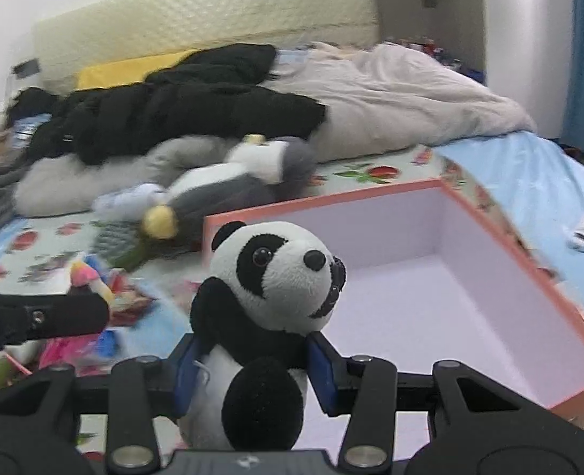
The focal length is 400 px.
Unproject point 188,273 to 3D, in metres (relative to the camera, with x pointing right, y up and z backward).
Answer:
(-0.154, -0.053, -0.576)

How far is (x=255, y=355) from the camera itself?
0.437 feet

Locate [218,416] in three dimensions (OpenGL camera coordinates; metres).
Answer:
(-0.024, -0.060, -0.123)

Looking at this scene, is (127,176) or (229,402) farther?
(127,176)

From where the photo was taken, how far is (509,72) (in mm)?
1750

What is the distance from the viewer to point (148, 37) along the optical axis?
69.46 inches

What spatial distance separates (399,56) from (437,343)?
114.5 cm

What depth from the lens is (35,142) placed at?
3.244 feet

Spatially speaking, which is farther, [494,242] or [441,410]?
[494,242]

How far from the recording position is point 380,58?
1253 mm

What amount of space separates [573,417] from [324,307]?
24.7 cm

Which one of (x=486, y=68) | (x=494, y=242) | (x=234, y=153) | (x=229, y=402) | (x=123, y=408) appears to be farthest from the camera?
(x=486, y=68)

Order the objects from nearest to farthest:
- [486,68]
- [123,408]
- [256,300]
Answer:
[123,408]
[256,300]
[486,68]

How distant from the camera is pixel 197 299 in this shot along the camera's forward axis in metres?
0.149

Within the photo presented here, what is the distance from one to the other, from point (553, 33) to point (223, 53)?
1904 millimetres

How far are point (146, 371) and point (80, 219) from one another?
0.769 meters

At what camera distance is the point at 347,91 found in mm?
985

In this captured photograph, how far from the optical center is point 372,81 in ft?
3.586

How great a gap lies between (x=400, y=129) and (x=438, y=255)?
40.6cm

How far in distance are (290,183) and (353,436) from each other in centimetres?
59.4

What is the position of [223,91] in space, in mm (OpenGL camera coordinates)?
(-135, 299, -764)

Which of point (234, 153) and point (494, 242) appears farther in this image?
point (234, 153)

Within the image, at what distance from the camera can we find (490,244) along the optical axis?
1.306ft
